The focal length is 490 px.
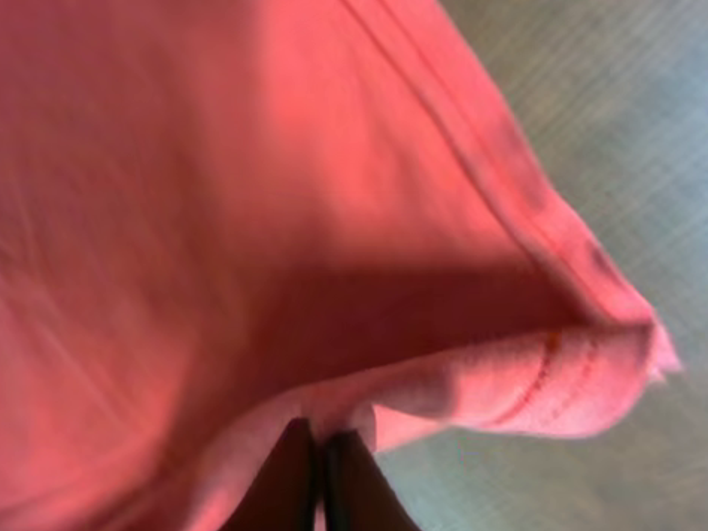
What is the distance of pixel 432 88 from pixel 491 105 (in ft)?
0.044

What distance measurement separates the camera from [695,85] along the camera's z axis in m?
0.100

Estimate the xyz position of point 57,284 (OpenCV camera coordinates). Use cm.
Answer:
(-10.8, 0.7, 16.8)

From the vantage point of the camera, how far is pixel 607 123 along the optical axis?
0.107m

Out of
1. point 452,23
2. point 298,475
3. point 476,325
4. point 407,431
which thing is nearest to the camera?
point 298,475

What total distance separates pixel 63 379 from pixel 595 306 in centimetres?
19.1

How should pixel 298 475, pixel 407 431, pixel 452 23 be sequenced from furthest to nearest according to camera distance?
pixel 407 431, pixel 452 23, pixel 298 475

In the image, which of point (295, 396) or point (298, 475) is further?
point (295, 396)

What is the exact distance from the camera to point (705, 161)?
0.105m

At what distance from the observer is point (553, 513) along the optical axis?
147 millimetres

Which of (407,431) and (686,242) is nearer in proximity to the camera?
(686,242)

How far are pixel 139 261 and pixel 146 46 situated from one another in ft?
0.216

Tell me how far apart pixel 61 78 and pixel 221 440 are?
0.421 ft

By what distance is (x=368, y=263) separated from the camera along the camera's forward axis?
0.428 feet

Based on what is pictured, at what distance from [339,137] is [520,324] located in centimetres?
6.5

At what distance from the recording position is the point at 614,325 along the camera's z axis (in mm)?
118

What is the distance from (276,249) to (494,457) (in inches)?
3.48

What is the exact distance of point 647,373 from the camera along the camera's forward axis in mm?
124

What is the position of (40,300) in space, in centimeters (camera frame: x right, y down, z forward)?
(-11.9, 1.3, 17.4)

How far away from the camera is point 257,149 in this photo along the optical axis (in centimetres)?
12.8

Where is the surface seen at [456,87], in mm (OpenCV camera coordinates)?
(23, -40, 109)

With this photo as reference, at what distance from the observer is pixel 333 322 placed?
0.140 m
